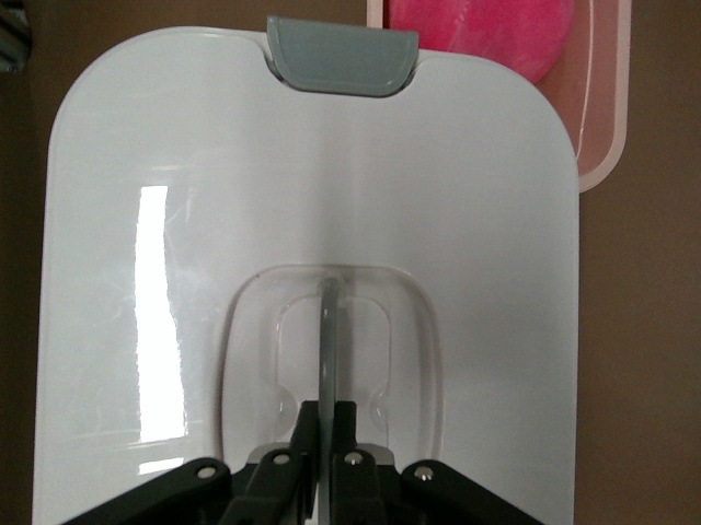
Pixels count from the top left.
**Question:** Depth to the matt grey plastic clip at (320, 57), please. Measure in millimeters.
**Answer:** 176 mm.

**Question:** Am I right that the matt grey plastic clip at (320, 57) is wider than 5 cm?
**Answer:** No.

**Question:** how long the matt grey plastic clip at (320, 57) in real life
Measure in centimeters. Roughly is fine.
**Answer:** 6 cm.

